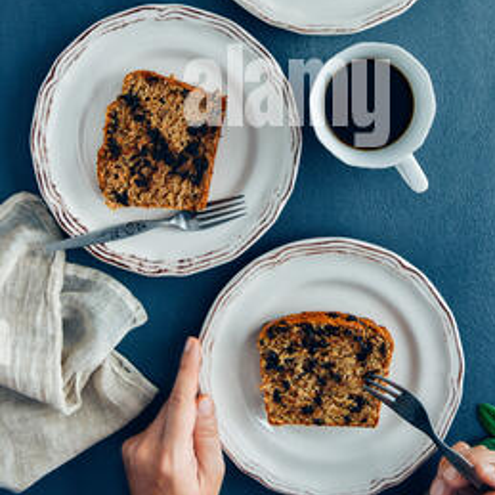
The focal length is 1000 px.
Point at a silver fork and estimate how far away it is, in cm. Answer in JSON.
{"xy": [148, 224], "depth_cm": 70.0}
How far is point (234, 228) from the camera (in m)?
0.72
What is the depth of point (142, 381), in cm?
73.9
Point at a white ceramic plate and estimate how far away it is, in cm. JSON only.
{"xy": [236, 151], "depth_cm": 73.0}
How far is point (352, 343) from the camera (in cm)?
72.2
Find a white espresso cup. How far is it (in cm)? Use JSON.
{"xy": [413, 129], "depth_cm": 70.6}
